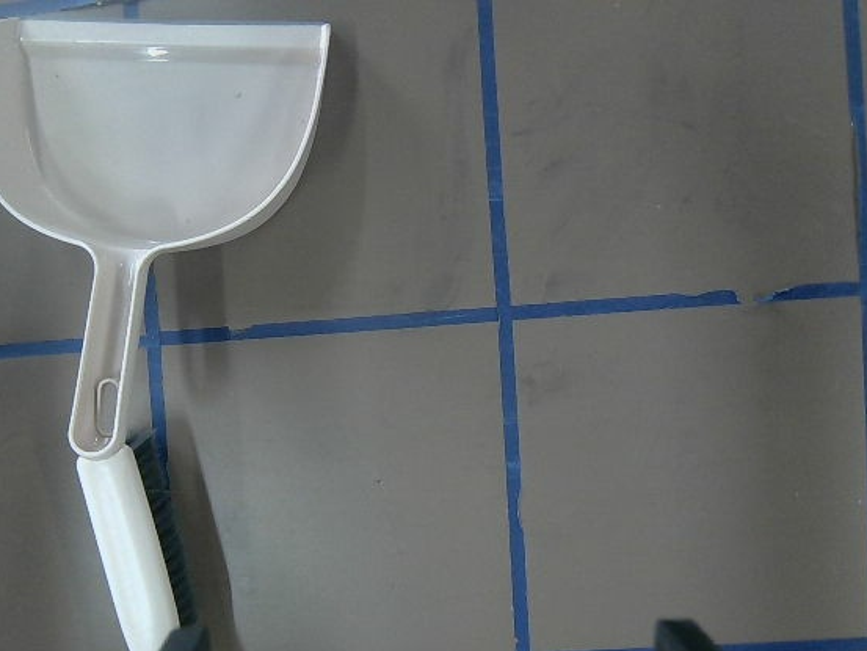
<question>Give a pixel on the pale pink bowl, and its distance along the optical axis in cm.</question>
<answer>I can't spot any pale pink bowl.</answer>
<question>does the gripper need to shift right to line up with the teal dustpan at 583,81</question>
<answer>I can't tell, because I don't see any teal dustpan.</answer>
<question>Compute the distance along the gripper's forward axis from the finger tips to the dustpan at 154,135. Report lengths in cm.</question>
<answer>About 36.0 cm.</answer>
